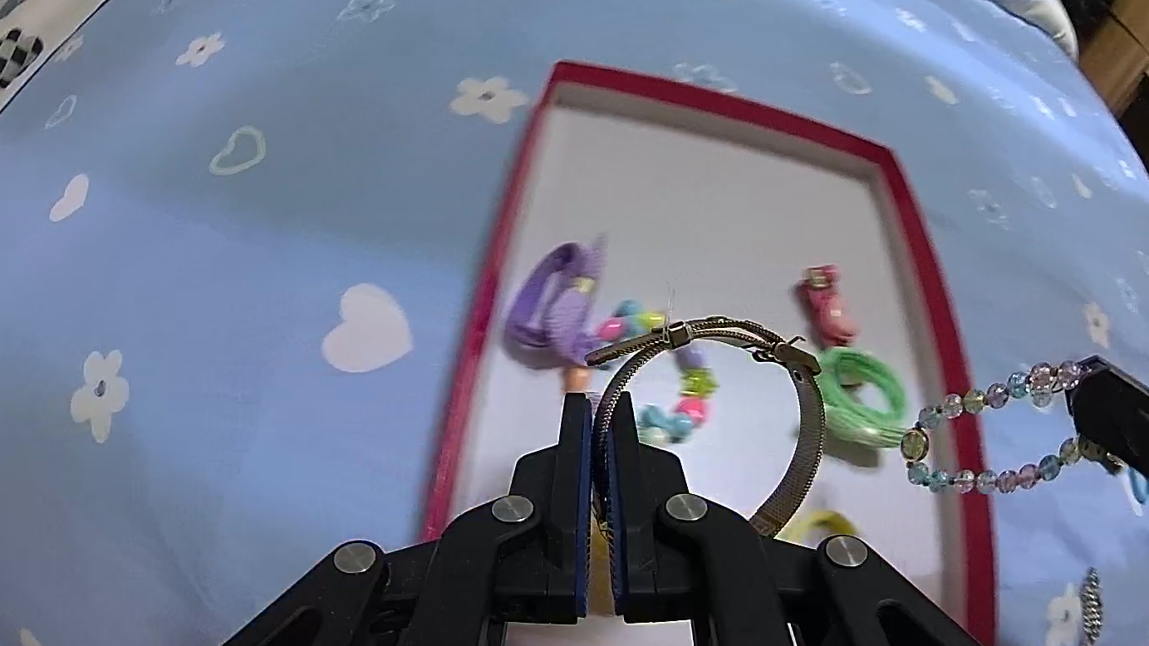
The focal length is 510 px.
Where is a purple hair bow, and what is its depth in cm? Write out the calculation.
Location: (552, 304)
Endpoints: (514, 298), (591, 301)
Span in pixels = √((591 - 514)² + (301 - 298)²) = 77 px
Real span ≈ 2.9 cm
Depth = focal length · real span / span in pixels = 510 · 2.9 / 77 = 19.2 cm
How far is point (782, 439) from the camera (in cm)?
18.7
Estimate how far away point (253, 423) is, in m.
0.155
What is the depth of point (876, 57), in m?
0.387
